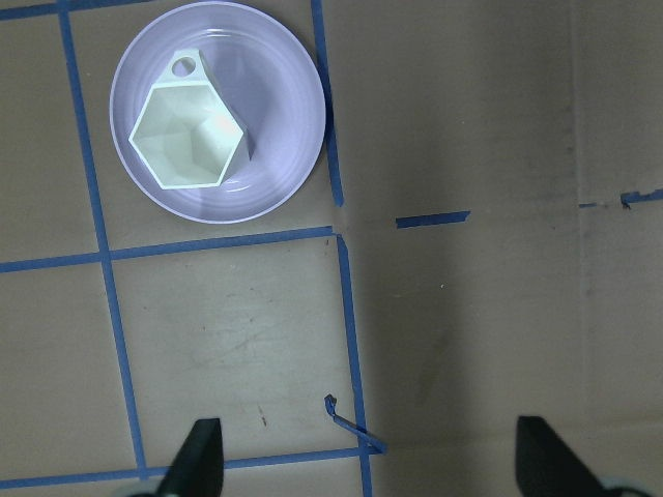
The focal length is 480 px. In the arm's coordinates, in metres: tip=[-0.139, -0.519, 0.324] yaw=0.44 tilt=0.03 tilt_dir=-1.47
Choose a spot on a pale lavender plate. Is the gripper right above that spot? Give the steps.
Pale lavender plate: pixel (265, 72)
Spot straight below the gripper: (350, 263)
Error right in the picture ≈ -0.078 m
Error up in the picture ≈ 0.184 m
Picture right, in the arm's axes = (cos(yaw), sin(yaw)) = (cos(0.44), sin(0.44)) = (0.905, 0.426)
Picture up, in the arm's axes = (-sin(yaw), cos(yaw)) = (-0.426, 0.905)
Move = error right · picture right + error up · picture up = -0.078 · (0.905, 0.426) + 0.184 · (-0.426, 0.905) = (-0.149, 0.133) m
New position = tip + move = (-0.139, -0.519) + (-0.149, 0.133) = (-0.288, -0.386) m
Length of the move = √((-0.149)² + 0.133²) = 0.200 m
Lined up (within 0.02 m)? 0.200 ≥ 0.02, so no
